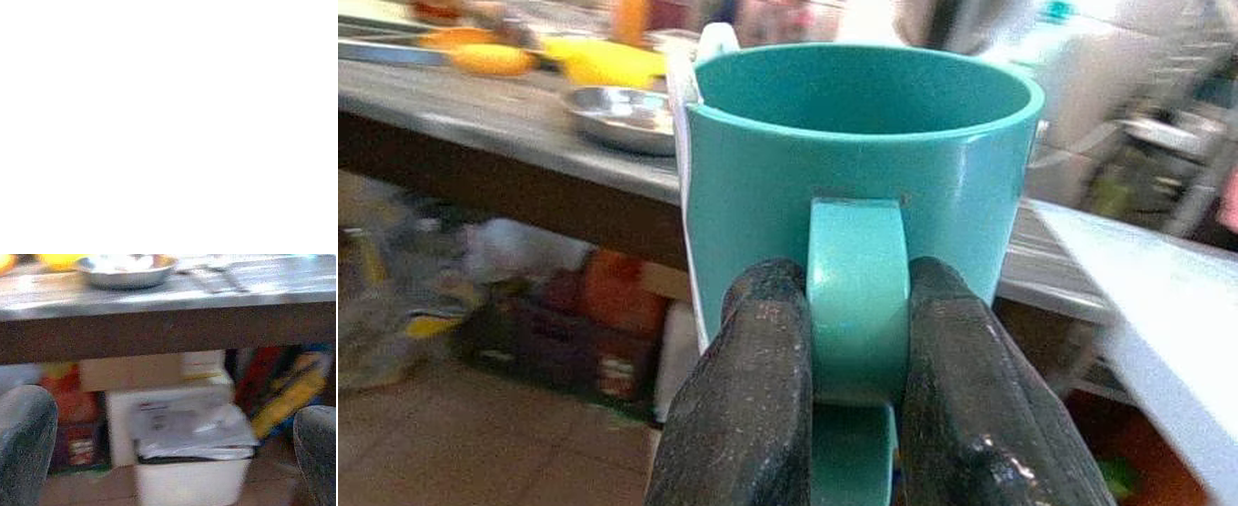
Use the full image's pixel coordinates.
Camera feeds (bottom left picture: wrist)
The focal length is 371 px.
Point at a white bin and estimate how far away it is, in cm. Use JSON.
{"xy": [190, 464], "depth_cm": 96.6}
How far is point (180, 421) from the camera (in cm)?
102.7
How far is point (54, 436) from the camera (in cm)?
10.1
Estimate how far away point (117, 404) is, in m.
1.100
